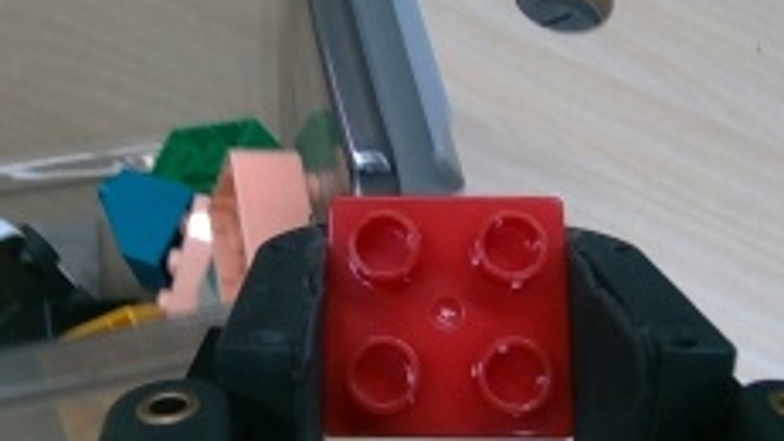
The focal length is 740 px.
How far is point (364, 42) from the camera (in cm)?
18.1
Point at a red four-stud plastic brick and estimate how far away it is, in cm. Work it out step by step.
Pixel: (446, 283)
Endpoints: (449, 198), (449, 435)
Size in the image = 435 - 198 = 237 px
True size ~ 3.2 cm
Distance = focal length * true size / size in the image = 740 * 3.2 / 237 = 10.0 cm
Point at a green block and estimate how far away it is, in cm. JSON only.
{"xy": [198, 144], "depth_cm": 28.8}
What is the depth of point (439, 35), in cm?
35.3
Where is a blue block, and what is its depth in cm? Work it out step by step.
Pixel: (144, 198)
Endpoints: (126, 261), (151, 177)
Size in the image = sqrt((151 - 126)**2 + (261 - 177)**2) = 88 px
True size ~ 3.2 cm
Distance = focal length * true size / size in the image = 740 * 3.2 / 88 = 26.9 cm
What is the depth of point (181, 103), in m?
0.300
